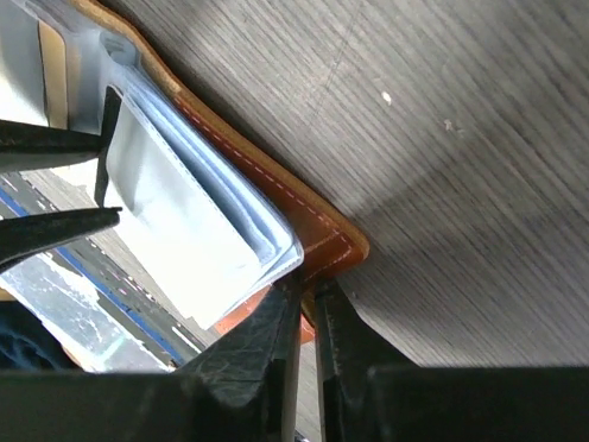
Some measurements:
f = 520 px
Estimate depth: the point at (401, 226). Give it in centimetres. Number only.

11.0

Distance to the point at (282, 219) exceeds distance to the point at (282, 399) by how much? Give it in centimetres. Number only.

2.5

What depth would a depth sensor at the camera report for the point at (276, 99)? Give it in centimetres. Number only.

10.6

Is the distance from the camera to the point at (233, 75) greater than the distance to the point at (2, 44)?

no

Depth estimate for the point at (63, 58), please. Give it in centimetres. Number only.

12.6

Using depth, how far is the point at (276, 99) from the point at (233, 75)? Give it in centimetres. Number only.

1.1

